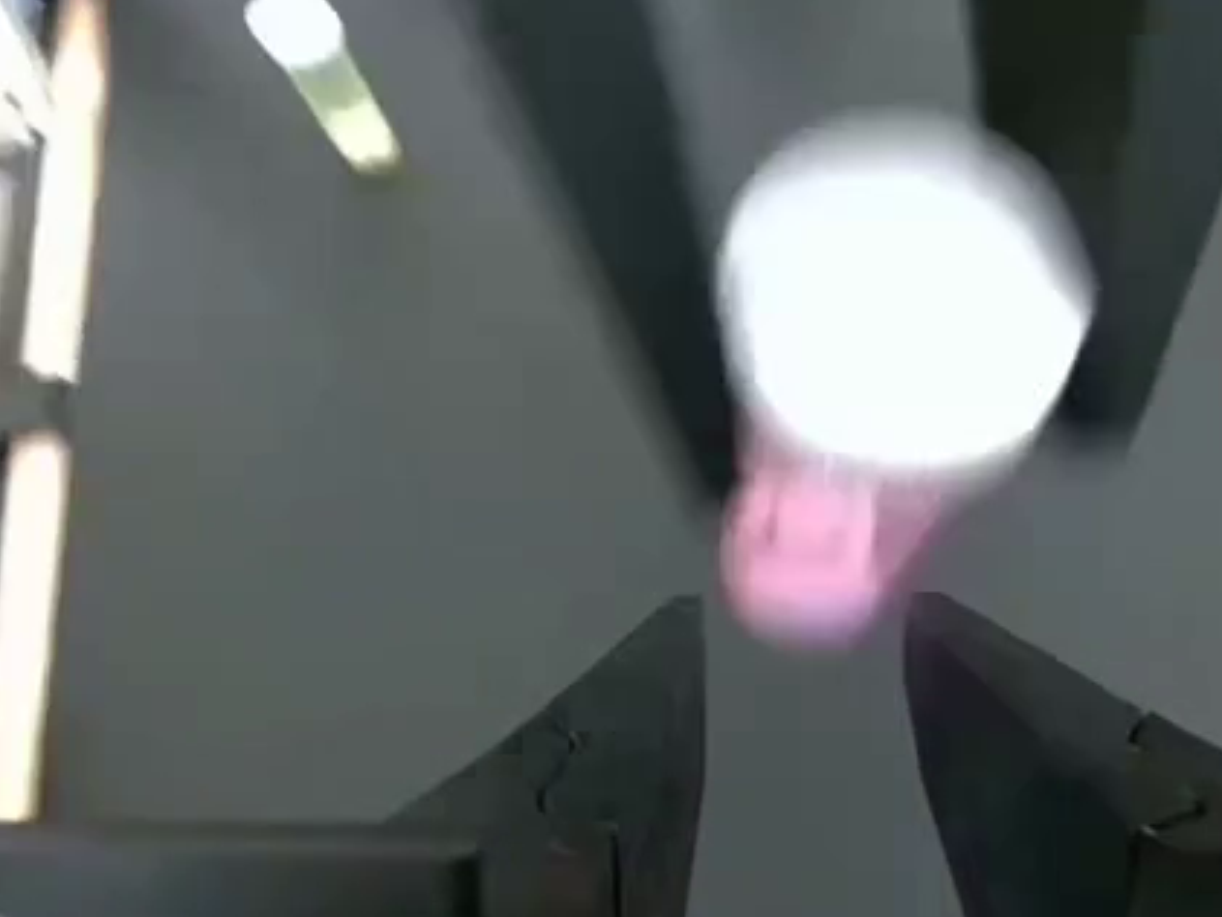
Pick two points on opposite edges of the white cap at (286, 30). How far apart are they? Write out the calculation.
Actual size ≈ 2.6 cm
Opposite edges: (265, 46), (325, 1)
Size in pixels = √((325 − 265)² + (46 − 1)²) = 75 px
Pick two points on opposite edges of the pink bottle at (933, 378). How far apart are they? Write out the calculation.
Actual size ≈ 2.5 cm
Opposite edges: (734, 382), (1065, 376)
Size in pixels = √((1065 − 734)² + (382 − 376)²) = 331 px
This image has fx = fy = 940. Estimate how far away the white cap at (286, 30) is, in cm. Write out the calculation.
Distance from the camera = focal length × actual size ÷ size in pixels = 940 × 2.6 ÷ 75 = 32.6 cm
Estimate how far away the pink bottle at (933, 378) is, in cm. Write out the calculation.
Distance from the camera = focal length × actual size ÷ size in pixels = 940 × 2.5 ÷ 331 = 7.1 cm
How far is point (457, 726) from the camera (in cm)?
26.8
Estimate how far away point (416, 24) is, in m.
0.404
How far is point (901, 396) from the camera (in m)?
0.070
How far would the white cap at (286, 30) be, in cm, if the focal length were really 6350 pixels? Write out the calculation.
Distance from the camera = focal length × actual size ÷ size in pixels = 6350 × 2.6 ÷ 75 = 220.1 cm
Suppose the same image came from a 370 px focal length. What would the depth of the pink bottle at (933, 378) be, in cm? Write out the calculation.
Distance from the camera = focal length × actual size ÷ size in pixels = 370 × 2.5 ÷ 331 = 2.8 cm
